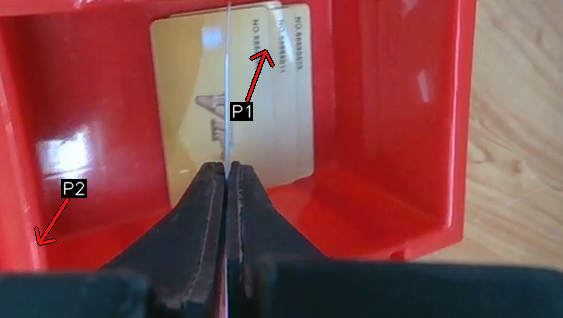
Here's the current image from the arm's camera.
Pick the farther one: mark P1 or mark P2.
For mark P1 versus mark P2, the deeper object is mark P1.
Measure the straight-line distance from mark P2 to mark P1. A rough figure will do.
Measured point to point, mark P2 and mark P1 are 5 inches apart.
